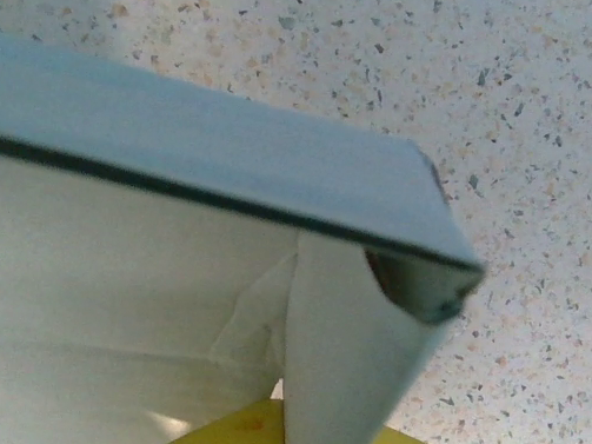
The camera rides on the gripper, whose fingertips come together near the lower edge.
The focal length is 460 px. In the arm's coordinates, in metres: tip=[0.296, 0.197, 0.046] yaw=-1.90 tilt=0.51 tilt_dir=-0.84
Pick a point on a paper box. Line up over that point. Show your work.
Paper box: at (88, 298)
Where the gripper would land: (266, 385)
Error right in the image ≈ -0.043 m
Error up in the image ≈ 0.024 m
Image right, in the arm's axes = (cos(yaw), sin(yaw)) = (cos(-1.90), sin(-1.90)) = (-0.323, -0.946)
Image up, in the arm's axes = (-sin(yaw), cos(yaw)) = (0.946, -0.323)
Move = error right × image right + error up × image up = -0.043 × (-0.323, -0.946) + 0.024 × (0.946, -0.323) = (0.037, 0.033) m
Goal = tip + move = (0.296, 0.197) + (0.037, 0.033) = (0.333, 0.230) m
Distance to move = √(0.037² + 0.033²) = 0.050 m
Lined up already (within 0.02 m)? 0.050 ≥ 0.02, so no
